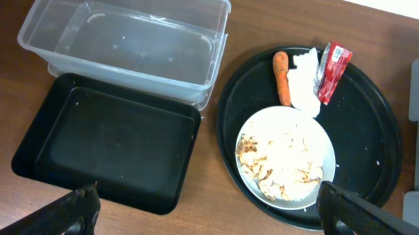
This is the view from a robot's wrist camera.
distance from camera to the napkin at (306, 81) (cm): 46
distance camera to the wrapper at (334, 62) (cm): 47
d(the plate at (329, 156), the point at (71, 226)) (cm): 44
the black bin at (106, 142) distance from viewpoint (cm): 41
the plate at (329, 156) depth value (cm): 42
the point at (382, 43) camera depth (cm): 54
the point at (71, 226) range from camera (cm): 8
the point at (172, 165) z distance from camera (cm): 41
